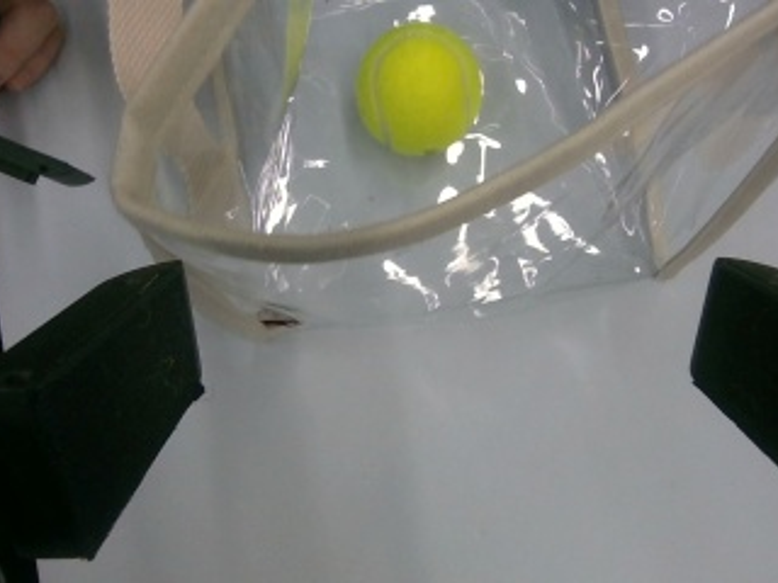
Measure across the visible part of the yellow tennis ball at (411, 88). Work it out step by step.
Real size ≈ 7.1 cm
Endpoints: (356, 88), (480, 88)
Size in the image = 480 − 356 = 124 px
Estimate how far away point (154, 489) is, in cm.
29.8
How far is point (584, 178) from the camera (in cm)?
32.4
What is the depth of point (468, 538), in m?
0.306
